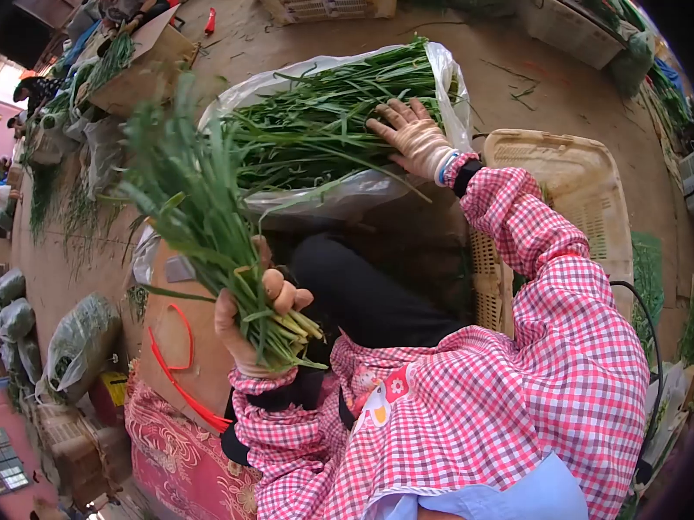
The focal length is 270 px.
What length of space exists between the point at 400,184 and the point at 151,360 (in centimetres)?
87.4

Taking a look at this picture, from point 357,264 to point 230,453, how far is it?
0.502m

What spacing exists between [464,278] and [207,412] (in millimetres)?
903

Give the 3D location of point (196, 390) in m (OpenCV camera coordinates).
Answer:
(-0.424, 0.378, 0.603)

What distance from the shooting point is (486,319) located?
0.655 m

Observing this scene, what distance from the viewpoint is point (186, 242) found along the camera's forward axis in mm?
217

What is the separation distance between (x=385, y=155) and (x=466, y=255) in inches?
20.29

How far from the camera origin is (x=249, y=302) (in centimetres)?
24.5

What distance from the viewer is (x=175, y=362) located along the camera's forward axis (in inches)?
24.66

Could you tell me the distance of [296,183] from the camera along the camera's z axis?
50.1 cm

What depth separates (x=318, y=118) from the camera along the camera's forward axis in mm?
469

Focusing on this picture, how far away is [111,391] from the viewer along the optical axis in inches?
33.07

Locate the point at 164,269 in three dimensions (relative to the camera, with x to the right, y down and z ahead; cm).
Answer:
(-53.1, 2.7, 64.5)

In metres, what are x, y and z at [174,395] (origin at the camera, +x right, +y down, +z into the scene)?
(-0.528, 0.428, 0.619)

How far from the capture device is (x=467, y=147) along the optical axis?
38.8cm

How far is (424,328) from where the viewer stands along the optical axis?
0.424 m
